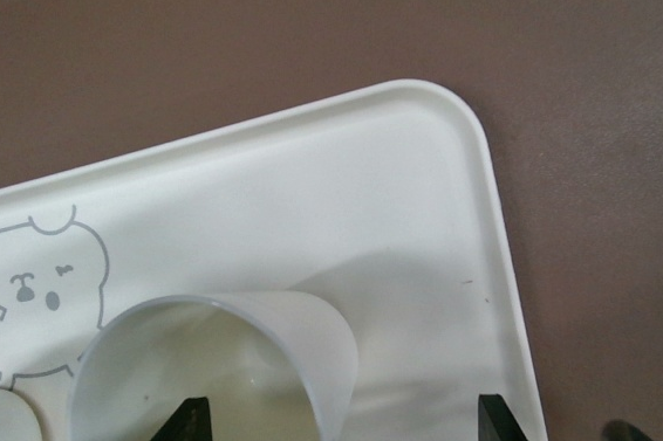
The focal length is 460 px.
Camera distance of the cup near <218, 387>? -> About 181 mm.
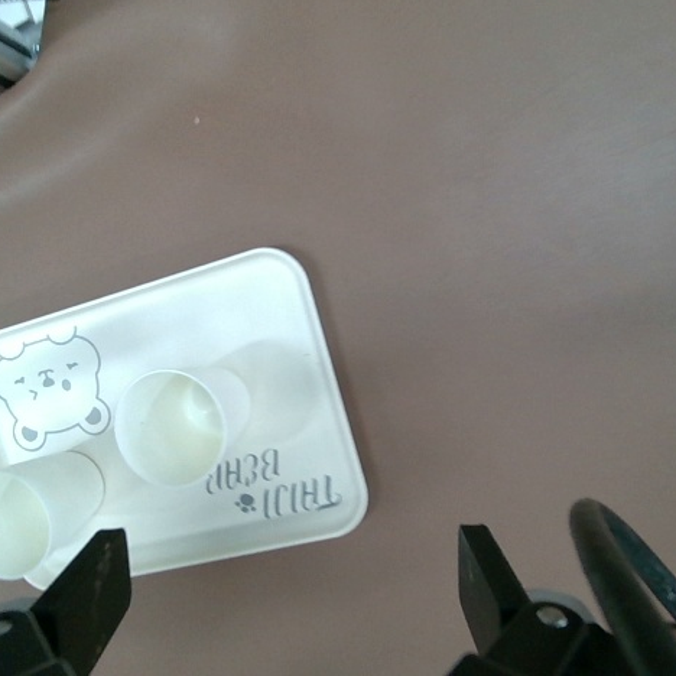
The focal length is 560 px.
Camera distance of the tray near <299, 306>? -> About 409 mm.
